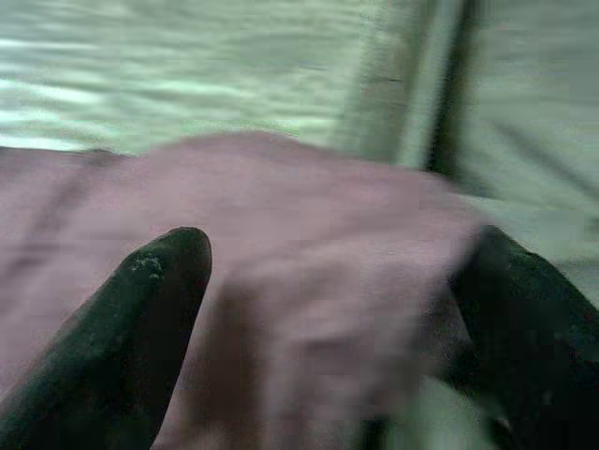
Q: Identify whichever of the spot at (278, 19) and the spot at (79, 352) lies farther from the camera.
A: the spot at (278, 19)
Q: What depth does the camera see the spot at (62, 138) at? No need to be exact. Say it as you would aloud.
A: three hundred thirty-two millimetres
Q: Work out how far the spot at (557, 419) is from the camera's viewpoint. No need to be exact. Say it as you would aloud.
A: sixty-four millimetres
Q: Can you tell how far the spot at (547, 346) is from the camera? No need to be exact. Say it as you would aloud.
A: sixty-five millimetres
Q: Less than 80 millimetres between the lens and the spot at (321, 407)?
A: no
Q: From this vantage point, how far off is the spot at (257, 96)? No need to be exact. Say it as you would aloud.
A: three hundred four millimetres
